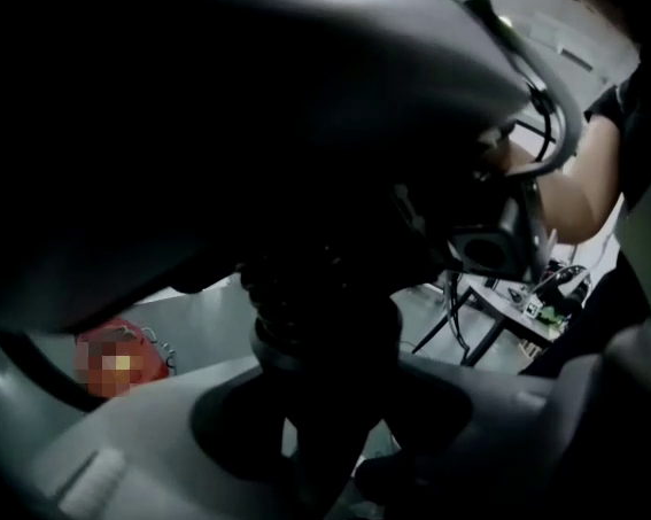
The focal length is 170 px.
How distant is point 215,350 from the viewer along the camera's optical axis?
78.1 centimetres

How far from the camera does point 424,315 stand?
2065 mm

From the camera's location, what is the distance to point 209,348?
30.72 inches

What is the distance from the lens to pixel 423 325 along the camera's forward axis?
1770 millimetres

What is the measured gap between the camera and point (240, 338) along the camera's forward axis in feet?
3.05

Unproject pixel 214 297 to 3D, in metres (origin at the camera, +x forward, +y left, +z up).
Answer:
(1.175, 0.849, -0.283)

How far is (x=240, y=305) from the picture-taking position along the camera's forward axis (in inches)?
47.36

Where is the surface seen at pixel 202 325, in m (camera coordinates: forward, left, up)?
(0.902, 0.759, -0.398)

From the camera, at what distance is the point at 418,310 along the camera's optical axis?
216.7cm

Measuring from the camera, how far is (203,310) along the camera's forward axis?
1016 millimetres

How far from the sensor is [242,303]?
1233mm
